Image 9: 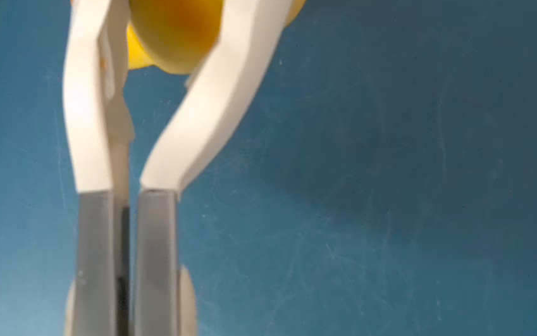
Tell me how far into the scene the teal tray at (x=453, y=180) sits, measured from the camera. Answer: It's 19.0 centimeters away.
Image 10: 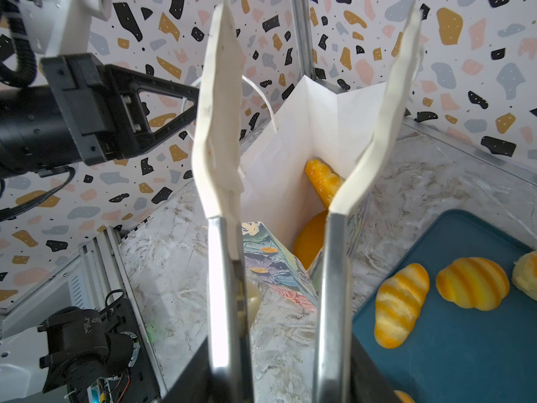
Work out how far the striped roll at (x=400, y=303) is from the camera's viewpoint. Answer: Roughly 32.5 centimeters.
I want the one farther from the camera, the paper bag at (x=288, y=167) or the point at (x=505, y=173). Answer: The point at (x=505, y=173) is deeper.
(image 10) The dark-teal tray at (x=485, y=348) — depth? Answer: Approximately 29.7 centimeters.
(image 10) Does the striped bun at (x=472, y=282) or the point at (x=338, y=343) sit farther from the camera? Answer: The striped bun at (x=472, y=282), it's more distant.
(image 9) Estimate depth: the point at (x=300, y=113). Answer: 18.4 centimeters from the camera.
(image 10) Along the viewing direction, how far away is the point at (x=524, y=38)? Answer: Roughly 31.3 centimeters.
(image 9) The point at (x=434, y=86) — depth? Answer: Roughly 19.0 centimeters from the viewpoint.
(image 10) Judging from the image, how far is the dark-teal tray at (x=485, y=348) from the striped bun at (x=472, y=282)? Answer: Just about 8.4 centimeters.
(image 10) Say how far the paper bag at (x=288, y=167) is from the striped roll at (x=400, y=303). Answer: Just about 25.2 centimeters.
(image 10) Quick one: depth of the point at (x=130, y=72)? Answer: Approximately 17.8 centimeters.
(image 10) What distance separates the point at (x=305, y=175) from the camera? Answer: The depth is 34.4 centimeters.
